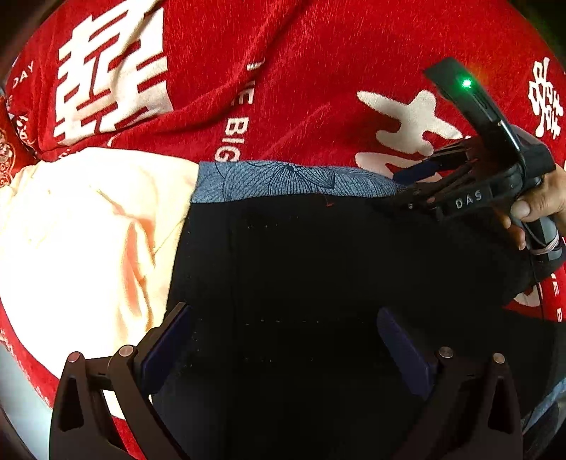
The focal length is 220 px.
<question>Depth reading at the blue patterned waistband at pixel <283, 179>? A rough figure will do.</question>
<answer>20 centimetres</answer>
<question>Depth reading at the red blanket at pixel <318, 88>? A rough figure will do.</question>
<answer>24 centimetres</answer>
<question>Depth reading at point <205, 262>? A rough figure will do.</question>
<answer>17 centimetres</answer>
